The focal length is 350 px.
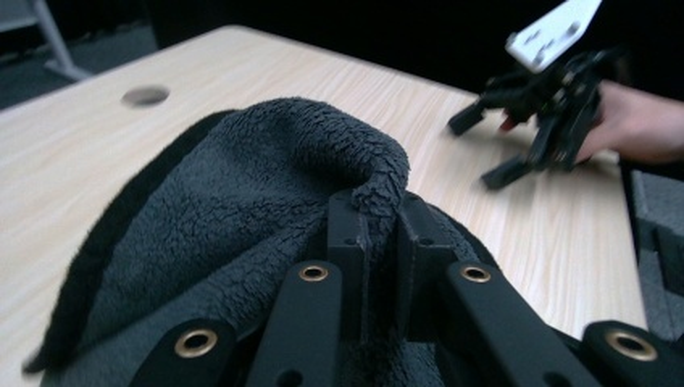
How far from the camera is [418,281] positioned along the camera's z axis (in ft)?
0.255

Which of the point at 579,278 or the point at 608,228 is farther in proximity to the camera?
the point at 608,228

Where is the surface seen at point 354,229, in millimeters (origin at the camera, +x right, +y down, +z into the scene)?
(3, 9, 83)

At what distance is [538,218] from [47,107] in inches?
20.27

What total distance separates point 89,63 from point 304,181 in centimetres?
229.9

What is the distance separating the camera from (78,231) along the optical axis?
0.262 meters

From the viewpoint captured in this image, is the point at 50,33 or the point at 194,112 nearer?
the point at 194,112

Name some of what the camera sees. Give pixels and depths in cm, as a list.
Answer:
- dark fleece cloth [242,210]: 12.1 cm

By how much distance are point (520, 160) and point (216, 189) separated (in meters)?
0.288

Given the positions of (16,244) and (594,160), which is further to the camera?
(594,160)

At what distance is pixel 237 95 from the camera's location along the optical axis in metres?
0.426

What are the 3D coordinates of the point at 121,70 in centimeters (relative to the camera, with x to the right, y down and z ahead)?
(-28.5, -16.0, 45.0)

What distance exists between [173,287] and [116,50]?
2.402 m

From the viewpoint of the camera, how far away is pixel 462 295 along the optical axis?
6.4cm

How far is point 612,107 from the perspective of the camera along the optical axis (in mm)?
328

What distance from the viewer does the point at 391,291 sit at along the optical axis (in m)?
0.094

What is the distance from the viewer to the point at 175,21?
1334mm

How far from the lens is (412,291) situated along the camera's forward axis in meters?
0.079
